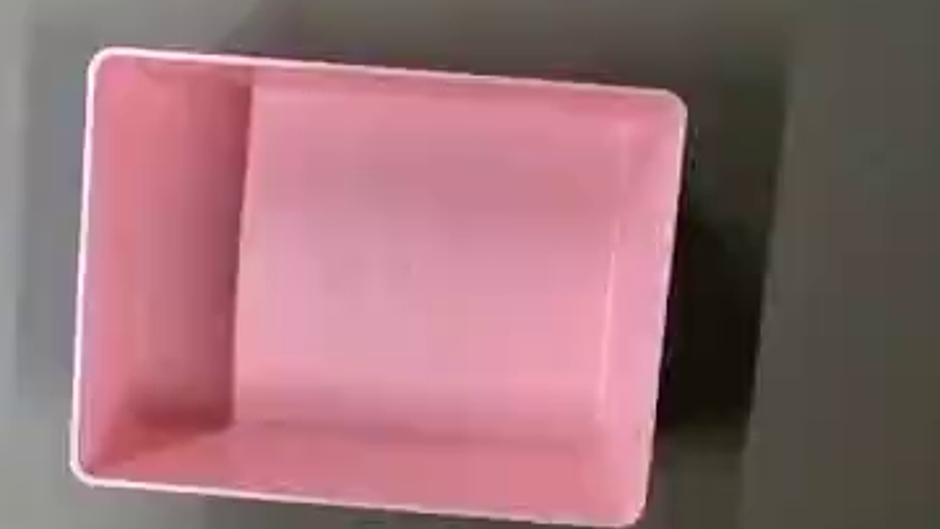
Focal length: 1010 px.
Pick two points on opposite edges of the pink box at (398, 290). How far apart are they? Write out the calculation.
Physical size ≈ 32.1 cm
Endpoints: (80, 265), (664, 312)
Size in the image = sqrt((664 - 80)^2 + (312 - 265)^2) = 586 px
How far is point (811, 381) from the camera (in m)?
0.647
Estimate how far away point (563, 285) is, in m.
0.641
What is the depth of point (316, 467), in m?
0.593
